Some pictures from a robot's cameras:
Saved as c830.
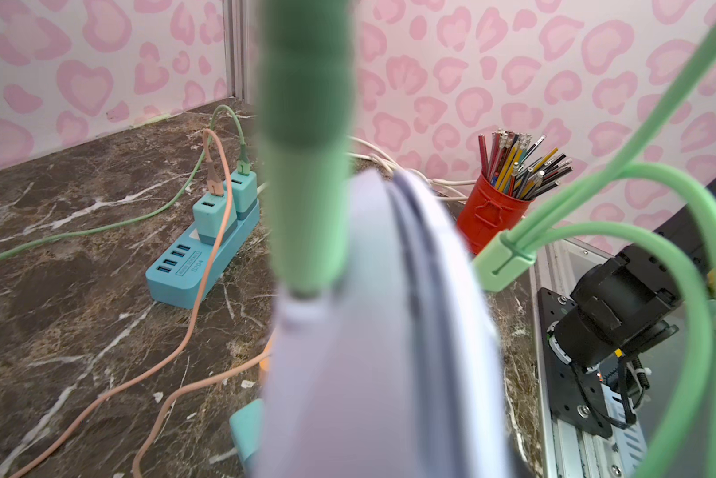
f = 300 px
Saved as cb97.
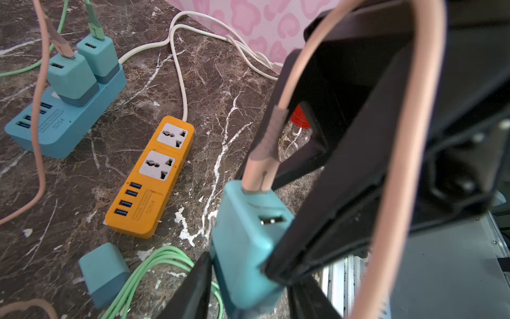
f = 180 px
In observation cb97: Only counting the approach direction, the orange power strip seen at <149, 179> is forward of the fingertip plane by 13 cm.
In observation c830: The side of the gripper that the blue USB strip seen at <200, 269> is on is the left.
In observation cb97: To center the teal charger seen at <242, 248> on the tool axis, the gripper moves 0 cm to the left and 3 cm up.
